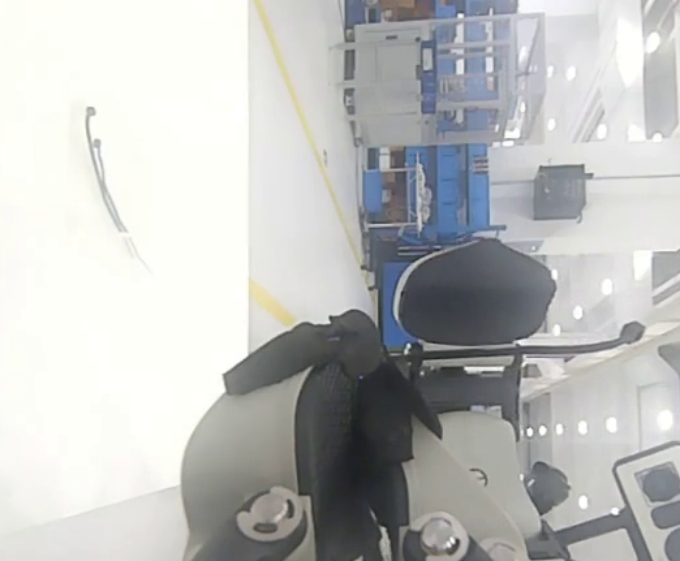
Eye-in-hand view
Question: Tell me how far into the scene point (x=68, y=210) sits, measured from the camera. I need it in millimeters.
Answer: Depth: 365 millimeters.

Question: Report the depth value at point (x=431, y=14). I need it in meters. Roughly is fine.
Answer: Maybe 5.56 meters.

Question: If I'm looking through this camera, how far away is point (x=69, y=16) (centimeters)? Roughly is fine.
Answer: Approximately 39 centimeters.

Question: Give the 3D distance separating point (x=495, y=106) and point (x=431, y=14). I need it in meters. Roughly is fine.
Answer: Straight line: 0.94 meters.

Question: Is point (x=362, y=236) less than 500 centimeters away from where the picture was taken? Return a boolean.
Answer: false

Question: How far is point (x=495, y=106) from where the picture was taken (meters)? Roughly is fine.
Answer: It's roughly 5.59 meters from the lens.

